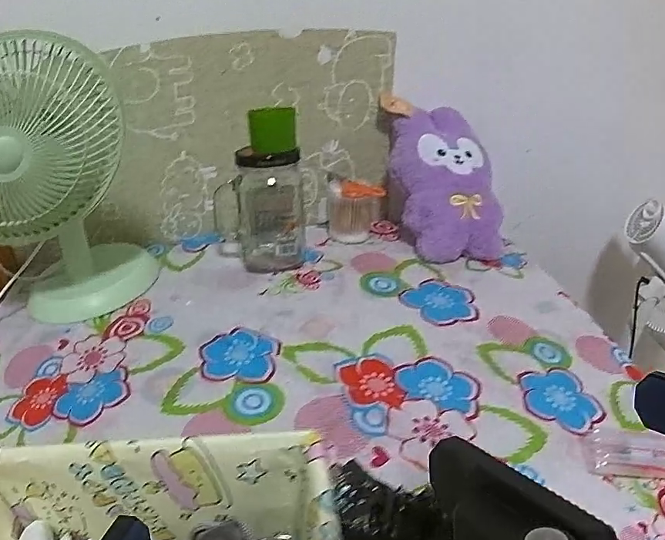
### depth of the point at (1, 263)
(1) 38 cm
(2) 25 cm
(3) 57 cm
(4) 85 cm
(3)

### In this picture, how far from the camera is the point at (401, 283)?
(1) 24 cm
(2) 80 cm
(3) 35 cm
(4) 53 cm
(4)

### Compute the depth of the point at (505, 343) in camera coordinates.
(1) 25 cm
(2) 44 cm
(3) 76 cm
(2)

